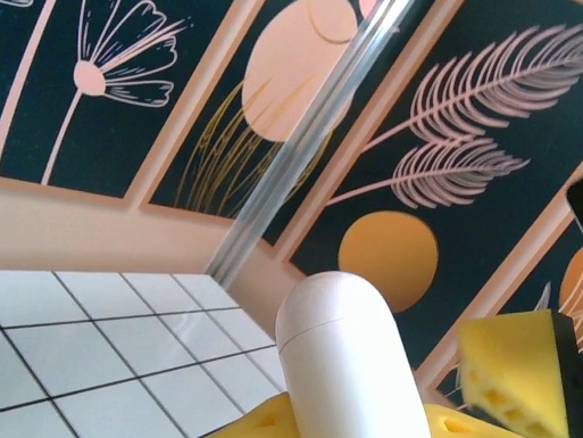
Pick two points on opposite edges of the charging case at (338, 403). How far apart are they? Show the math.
Real size ~ 2.0 cm
Edges: (295, 415), (414, 383)
Size in the image = sqrt((414 - 295)**2 + (415 - 383)**2) = 123 px
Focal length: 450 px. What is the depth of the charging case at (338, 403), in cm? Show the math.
Distance = focal length * real size / size in the image = 450 * 2.0 / 123 = 7.3 cm
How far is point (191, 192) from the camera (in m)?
0.706
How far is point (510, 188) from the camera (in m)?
0.703
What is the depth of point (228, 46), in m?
0.586
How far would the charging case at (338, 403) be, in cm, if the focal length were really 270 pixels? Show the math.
Distance = focal length * real size / size in the image = 270 * 2.0 / 123 = 4.4 cm
